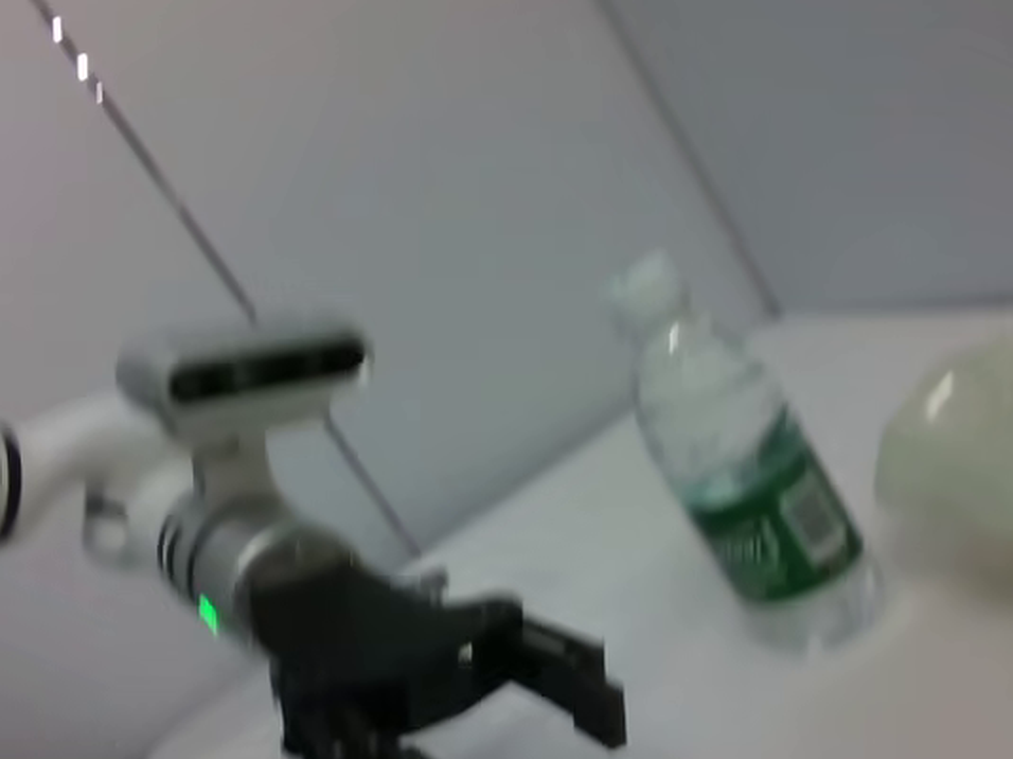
need width of the bottle
Answer in centimeters. Round it.
6

What's the biggest dimension of the bottle, in centimeters? Round it.
18

